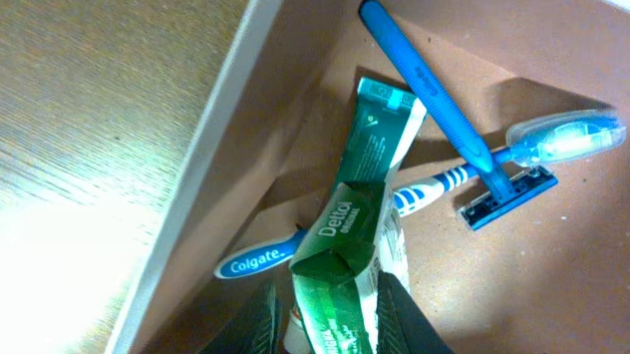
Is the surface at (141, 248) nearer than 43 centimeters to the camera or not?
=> yes
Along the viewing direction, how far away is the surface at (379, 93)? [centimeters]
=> 15.2 centimeters from the camera.
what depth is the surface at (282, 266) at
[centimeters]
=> It's about 17.9 centimeters away.
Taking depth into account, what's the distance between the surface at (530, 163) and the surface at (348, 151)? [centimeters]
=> It comes to 7.8 centimeters.
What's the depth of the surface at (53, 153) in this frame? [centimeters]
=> About 21.7 centimeters from the camera.
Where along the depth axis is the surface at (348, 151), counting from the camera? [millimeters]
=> Its depth is about 157 millimeters.
